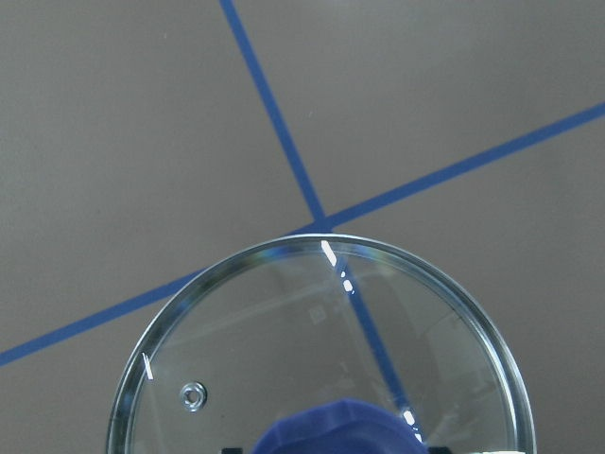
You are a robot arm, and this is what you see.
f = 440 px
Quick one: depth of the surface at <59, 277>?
37.0 centimeters
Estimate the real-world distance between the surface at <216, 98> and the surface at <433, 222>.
21.0 centimeters
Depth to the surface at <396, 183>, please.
35.7 centimeters
